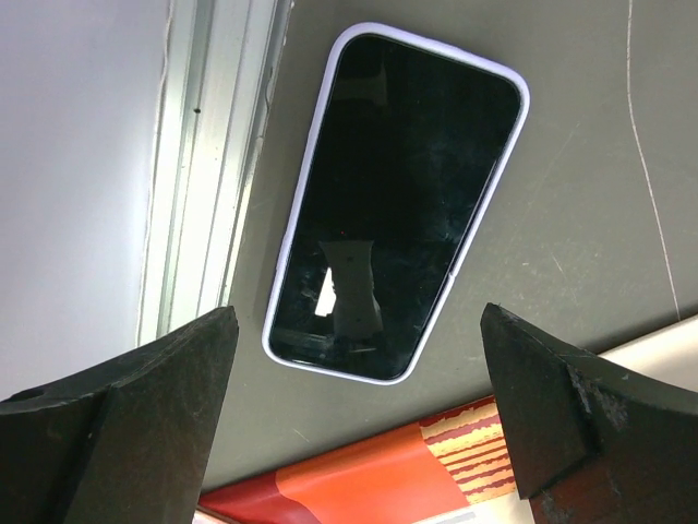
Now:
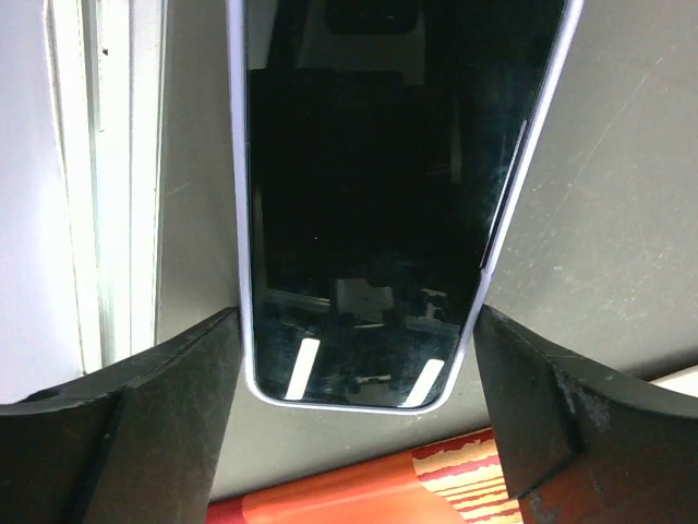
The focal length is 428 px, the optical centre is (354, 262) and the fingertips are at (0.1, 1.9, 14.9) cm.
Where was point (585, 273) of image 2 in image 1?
[544, 268]
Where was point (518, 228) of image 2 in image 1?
[495, 234]
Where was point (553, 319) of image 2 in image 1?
[524, 304]
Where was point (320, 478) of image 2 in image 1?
[342, 450]
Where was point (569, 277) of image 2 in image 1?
[534, 271]
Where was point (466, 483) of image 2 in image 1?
[463, 447]
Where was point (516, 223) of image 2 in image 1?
[494, 229]
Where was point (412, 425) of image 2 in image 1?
[419, 398]
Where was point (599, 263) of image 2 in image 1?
[554, 260]
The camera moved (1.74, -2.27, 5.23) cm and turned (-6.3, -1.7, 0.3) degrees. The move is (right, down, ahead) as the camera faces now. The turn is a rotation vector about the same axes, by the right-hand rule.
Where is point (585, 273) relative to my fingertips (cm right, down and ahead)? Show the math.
Same point in image 1: (544, 268)
Lens distortion: small
Without the rotation = (544, 268) rotated by (6.3, 1.7, -0.3) degrees = (560, 220)
Disparity in y = 220 − 273 = -53 px
Pixels from centre = 220 − 262 = -42 px
Depth = (focal length × move down − pixels from centre × move ahead) / disparity = (428 × (-2.27) − (-42) × 5.23) / (-53) = (-971.56 − (-219.66)) / (-53) = -751.9 / (-53) = 14.2 cm
Right of the camera = (x − centre x) × depth / focal length = (585 − 354) × 14.2 / 428 = 7.7 cm
Down from the camera = (y − centre y) × depth / focal length = (273 − 262) × 14.2 / 428 = 0.4 cm
From the fingertips = (right, down, depth) − fingertips = (7.7, 0.4, 14.2) − (0.1, 1.9, 14.9) = (7.6, -1.5, -0.7) cm
Between the fingers? no
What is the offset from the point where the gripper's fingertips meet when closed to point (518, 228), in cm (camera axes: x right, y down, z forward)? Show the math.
Same point in image 1: (495, 234)
Lens distortion: small
Without the rotation = (495, 234) rotated by (6.3, 1.7, -0.3) degrees = (511, 185)
Disparity in y = 185 − 228 = -43 px
Pixels from centre = 185 − 262 = -77 px
Depth = (focal length × move down − pixels from centre × move ahead) / disparity = (428 × (-2.27) − (-77) × 5.23) / (-43) = (-971.56 − (-402.71)) / (-43) = -568.85 / (-43) = 13.2 cm
Right of the camera = (x − centre x) × depth / focal length = (518 − 354) × 13.2 / 428 = 5.1 cm
Down from the camera = (y − centre y) × depth / focal length = (228 − 262) × 13.2 / 428 = -1.0 cm
From the fingertips = (right, down, depth) − fingertips = (5.1, -1.0, 13.2) − (0.1, 1.9, 14.9) = (5.0, -2.9, -1.7) cm
Between the fingers? no
